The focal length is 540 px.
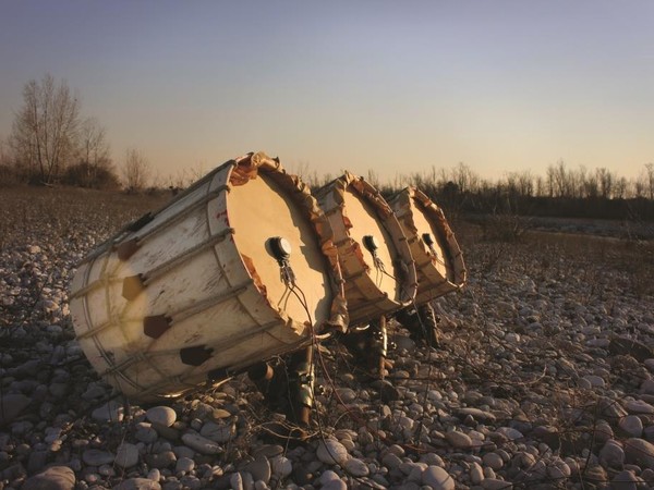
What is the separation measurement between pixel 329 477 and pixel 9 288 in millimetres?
4425

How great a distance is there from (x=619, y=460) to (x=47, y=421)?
3245mm

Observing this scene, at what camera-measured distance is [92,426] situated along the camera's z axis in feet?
9.70

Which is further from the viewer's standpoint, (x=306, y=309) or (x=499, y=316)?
(x=499, y=316)

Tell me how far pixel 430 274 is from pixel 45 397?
3.13 metres

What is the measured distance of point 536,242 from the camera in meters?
15.7

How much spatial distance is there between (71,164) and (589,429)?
4111 centimetres

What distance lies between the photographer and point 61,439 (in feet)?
9.12

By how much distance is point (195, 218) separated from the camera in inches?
109

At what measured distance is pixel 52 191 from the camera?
87.2 feet

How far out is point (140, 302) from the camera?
2.76 meters

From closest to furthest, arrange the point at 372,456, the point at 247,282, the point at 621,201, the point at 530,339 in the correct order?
the point at 247,282
the point at 372,456
the point at 530,339
the point at 621,201

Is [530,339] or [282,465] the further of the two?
[530,339]

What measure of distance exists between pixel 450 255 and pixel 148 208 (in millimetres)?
15431

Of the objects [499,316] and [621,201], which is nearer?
[499,316]

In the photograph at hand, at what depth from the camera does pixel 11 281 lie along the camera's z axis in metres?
5.88

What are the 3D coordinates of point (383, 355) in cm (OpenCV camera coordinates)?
(43, 85, 418)

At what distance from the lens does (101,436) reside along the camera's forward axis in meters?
2.88

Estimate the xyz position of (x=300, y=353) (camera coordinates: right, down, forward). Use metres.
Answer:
(-0.16, 0.64, 3.21)

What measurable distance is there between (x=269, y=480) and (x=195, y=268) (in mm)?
1106

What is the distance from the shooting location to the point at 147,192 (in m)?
36.5

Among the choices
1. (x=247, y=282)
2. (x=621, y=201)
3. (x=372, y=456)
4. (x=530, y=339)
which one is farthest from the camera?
(x=621, y=201)

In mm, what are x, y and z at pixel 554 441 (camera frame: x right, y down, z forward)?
(1388, 1202, 3312)
